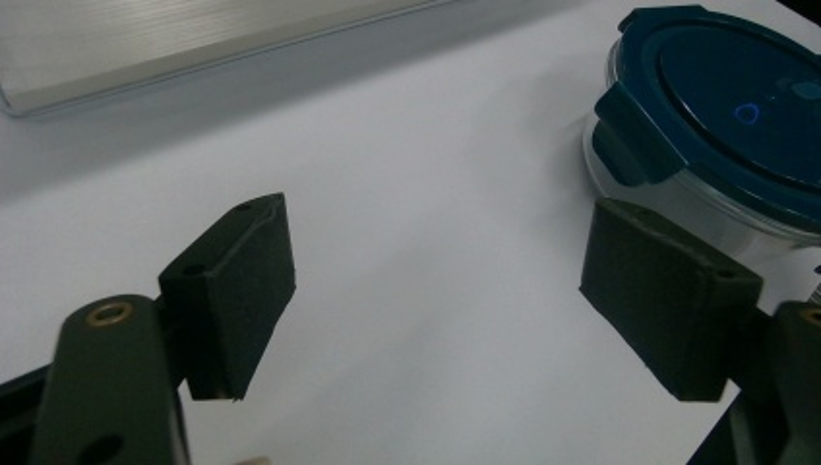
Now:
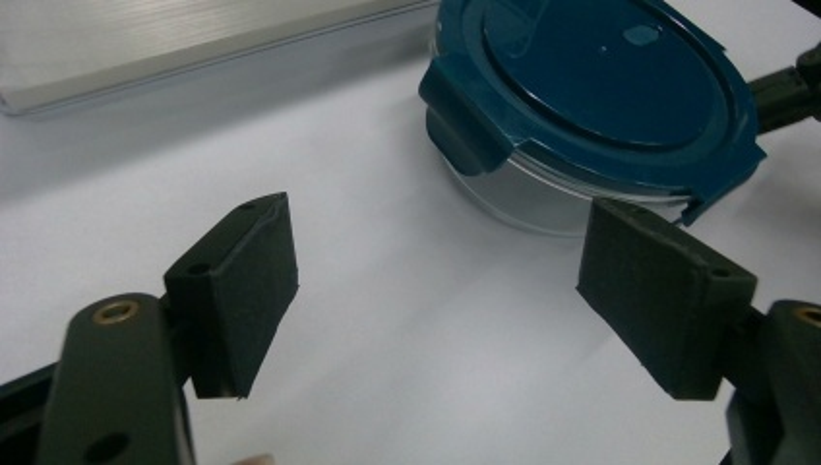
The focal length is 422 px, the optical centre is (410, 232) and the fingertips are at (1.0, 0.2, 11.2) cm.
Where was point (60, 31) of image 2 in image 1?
[62, 37]
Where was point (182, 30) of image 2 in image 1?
[179, 34]
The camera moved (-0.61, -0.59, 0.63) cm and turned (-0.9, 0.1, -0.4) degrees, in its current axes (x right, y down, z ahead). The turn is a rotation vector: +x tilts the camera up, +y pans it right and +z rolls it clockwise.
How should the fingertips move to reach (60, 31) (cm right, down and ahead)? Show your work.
In image 1: (62, 37)
Lens distortion: small
With the camera's turn undone = (62, 37) rotated by (0.9, -0.1, 0.4) degrees = (60, 26)
Disparity in y = 26 - 31 = -5 px, too small to triangulate
Depth by eye ≈ 20.0 cm
Right of the camera ≈ -16.8 cm
Down from the camera ≈ -9.6 cm
Offset = (right, down, depth) - fingertips = (-16.8, -9.6, 20.0) - (1.0, 0.2, 11.2) = (-17.8, -9.8, 8.8) cm
Between the fingers? no
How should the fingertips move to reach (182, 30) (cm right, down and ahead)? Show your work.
In image 1: (179, 34)
Lens distortion: small
With the camera's turn undone = (179, 34) rotated by (0.9, -0.1, 0.4) degrees = (178, 24)
Disparity in y = 24 - 30 = -6 px, too small to triangulate
Depth by eye ≈ 21.6 cm
Right of the camera ≈ -11.8 cm
Down from the camera ≈ -10.5 cm
Offset = (right, down, depth) - fingertips = (-11.8, -10.5, 21.6) - (1.0, 0.2, 11.2) = (-12.8, -10.7, 10.4) cm
Between the fingers? no
